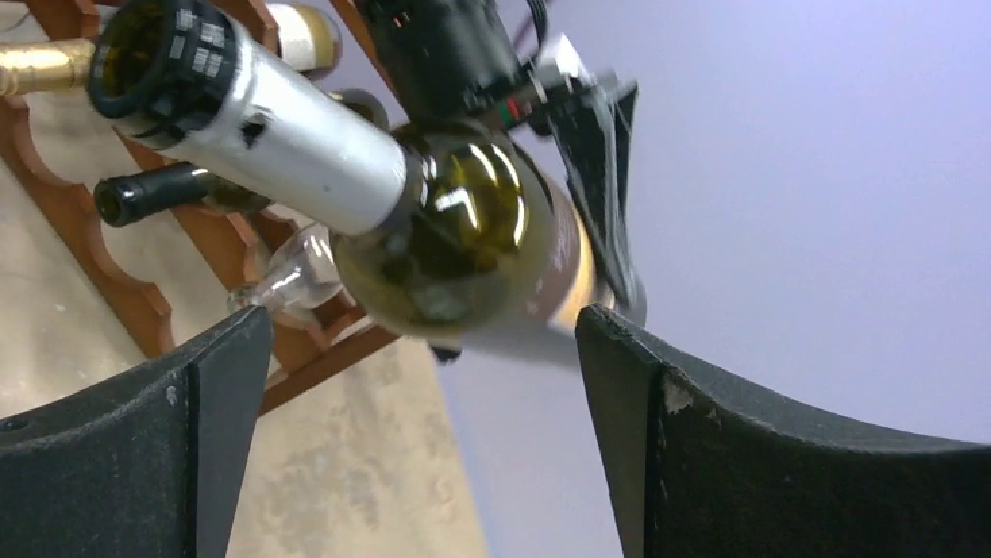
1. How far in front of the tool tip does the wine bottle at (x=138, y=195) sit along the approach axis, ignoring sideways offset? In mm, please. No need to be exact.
167 millimetres
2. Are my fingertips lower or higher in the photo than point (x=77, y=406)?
higher
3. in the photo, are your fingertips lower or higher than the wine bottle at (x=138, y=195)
lower
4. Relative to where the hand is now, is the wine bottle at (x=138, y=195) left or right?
left
